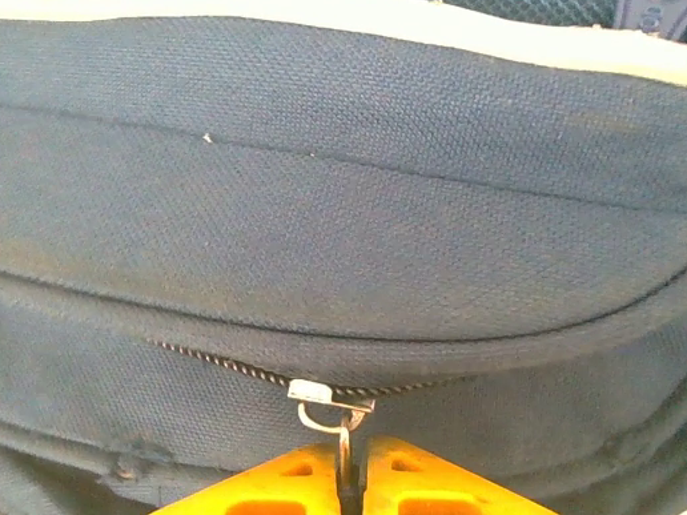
In this photo, does the spot at x=147, y=276 lie less than 0.22 m from the point the shot was taken from? Write 1 for yes and 0 for no.
Answer:
1
I want to know how far the spot at x=144, y=193 is from the camera. Reply in plain English.
Answer:
The camera is 0.104 m from the spot at x=144, y=193.
Depth of the spot at x=181, y=277 from the viewer? Reply in plain English.
Answer:
The spot at x=181, y=277 sits about 0.098 m away.
distance from camera to the spot at x=341, y=182? Reply in plain English.
Answer:
About 0.094 m.
Depth estimate for the spot at x=320, y=128, please. Reply in plain English.
Answer:
Roughly 0.096 m.
how far between the spot at x=181, y=277 and the spot at x=342, y=119
Reply in plain English.
Answer:
It's about 0.041 m.
